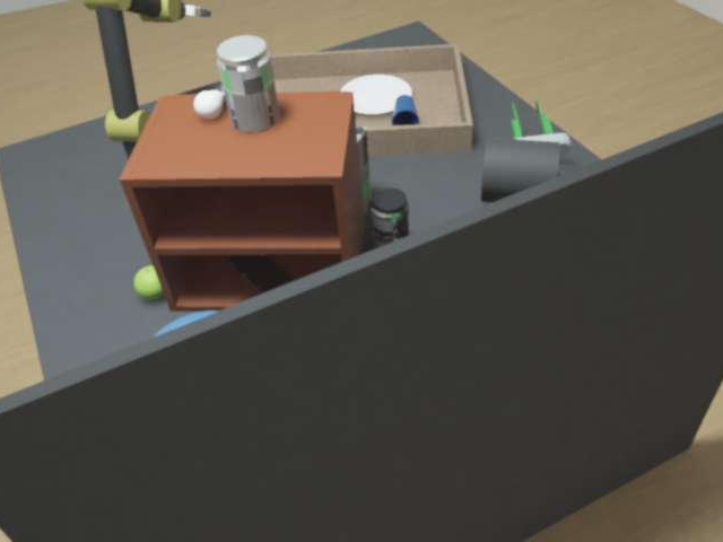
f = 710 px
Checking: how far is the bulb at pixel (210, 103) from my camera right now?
Somewhere near 4.1 ft.
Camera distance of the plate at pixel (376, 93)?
Approximately 6.4 ft.
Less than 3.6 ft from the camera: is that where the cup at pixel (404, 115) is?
No.
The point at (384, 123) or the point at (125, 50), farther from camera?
My answer is the point at (384, 123).
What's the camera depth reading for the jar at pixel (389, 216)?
That's 4.6 ft.
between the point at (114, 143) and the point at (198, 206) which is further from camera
The point at (114, 143) is the more distant one.
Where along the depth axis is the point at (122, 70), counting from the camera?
The camera is 5.0 ft from the point at (122, 70).
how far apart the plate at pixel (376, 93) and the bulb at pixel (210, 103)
Best guess: 2.5 ft.
